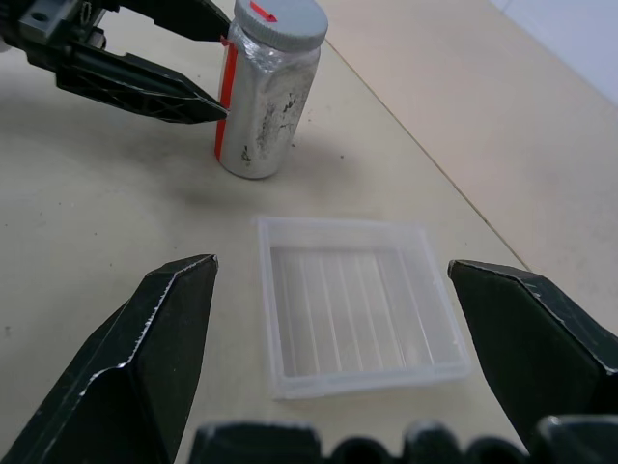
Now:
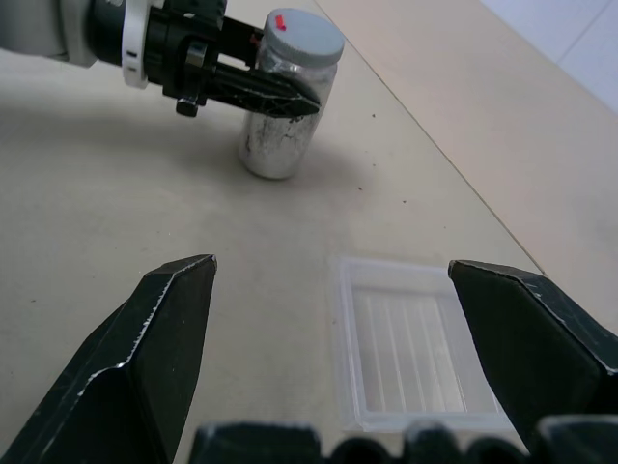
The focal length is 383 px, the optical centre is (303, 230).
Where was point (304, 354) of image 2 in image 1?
[229, 323]
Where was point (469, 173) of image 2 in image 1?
[411, 124]
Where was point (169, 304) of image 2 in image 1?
on the gripper
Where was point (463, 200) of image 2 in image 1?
[405, 152]
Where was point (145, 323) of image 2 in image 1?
on the gripper
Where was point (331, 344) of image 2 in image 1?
[260, 310]
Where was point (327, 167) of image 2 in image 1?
hidden
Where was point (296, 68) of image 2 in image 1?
moved
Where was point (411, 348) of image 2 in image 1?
[348, 308]
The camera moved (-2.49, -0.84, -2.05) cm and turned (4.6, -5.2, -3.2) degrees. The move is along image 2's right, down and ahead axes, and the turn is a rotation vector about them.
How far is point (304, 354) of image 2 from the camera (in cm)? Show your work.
In image 1: (229, 323)
Lens distortion: small
Corrected for the turn = (229, 323) rotated by (-4.6, 5.2, 3.2) degrees = (257, 351)
Parallax in x = 257 − 304 = -47 px
Pixels from centre = 257 − 303 = -46 px
Depth = (focal length × move right − pixels from centre × move ahead) ÷ parallax = (383 × (-2.49) − (-46) × (-2.05)) ÷ (-47) = (-953.67 − 94.3) ÷ (-47) = -1047.97 ÷ (-47) = 22.3 cm
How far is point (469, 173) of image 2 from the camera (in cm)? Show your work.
In image 1: (411, 124)
Lens distortion: small
Corrected for the turn = (411, 124) rotated by (-4.6, 5.2, 3.2) degrees = (452, 161)
Parallax in x = 452 − 469 = -17 px
Pixels from centre = 452 − 303 = 149 px
Depth = (focal length × move right − pixels from centre × move ahead) ÷ parallax = (383 × (-2.49) − 149 × (-2.05)) ÷ (-17) = (-953.67 − (-305.45)) ÷ (-17) = -648.22 ÷ (-17) = 38.1 cm
